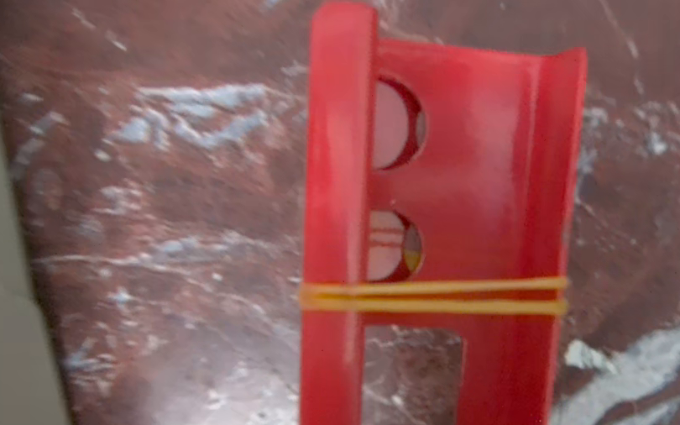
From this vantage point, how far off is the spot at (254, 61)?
Around 129mm.
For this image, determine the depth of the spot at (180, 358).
140mm from the camera.
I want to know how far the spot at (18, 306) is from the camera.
Roughly 136mm from the viewpoint.
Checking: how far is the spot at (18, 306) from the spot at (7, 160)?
Close to 32mm.
